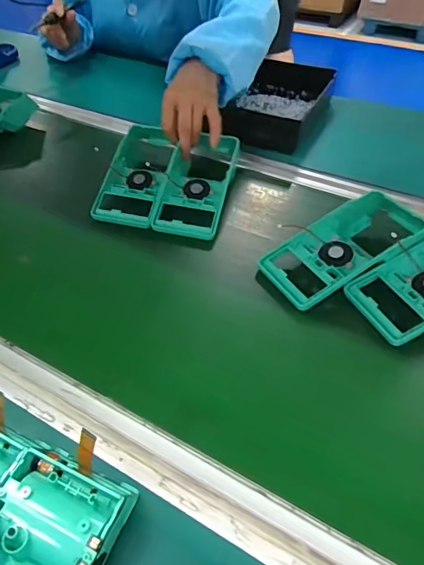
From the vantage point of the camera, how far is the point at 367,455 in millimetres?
811

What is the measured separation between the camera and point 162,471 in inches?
13.06

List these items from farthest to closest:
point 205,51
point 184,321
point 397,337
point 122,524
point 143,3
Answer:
1. point 143,3
2. point 184,321
3. point 205,51
4. point 397,337
5. point 122,524

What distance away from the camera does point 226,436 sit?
79.5 cm

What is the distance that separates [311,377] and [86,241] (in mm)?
456

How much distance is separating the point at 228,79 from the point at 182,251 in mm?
273

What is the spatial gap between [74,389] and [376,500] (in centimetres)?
64.7

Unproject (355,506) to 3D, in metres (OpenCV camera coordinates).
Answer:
(0.242, 0.382, 0.800)

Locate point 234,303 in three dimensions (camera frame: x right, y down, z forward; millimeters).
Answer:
(38, 36, 770)

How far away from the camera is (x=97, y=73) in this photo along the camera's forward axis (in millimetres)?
942

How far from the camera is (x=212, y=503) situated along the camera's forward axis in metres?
0.317

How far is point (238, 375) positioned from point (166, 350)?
5.39 inches

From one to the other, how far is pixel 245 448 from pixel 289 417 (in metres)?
0.095

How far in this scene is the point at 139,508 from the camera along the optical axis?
0.308 m

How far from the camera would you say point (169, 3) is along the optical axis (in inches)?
32.74

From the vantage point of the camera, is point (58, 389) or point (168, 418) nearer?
point (58, 389)

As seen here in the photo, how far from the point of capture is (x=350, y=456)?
81.1cm

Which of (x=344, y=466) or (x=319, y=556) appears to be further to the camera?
(x=344, y=466)

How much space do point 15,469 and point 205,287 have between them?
0.493 metres

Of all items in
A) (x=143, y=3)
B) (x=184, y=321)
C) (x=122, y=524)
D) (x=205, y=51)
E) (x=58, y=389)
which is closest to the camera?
(x=122, y=524)

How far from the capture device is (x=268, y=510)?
0.319m

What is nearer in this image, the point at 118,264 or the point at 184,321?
the point at 118,264

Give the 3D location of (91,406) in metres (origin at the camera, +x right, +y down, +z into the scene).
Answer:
(-0.100, 0.101, 0.362)
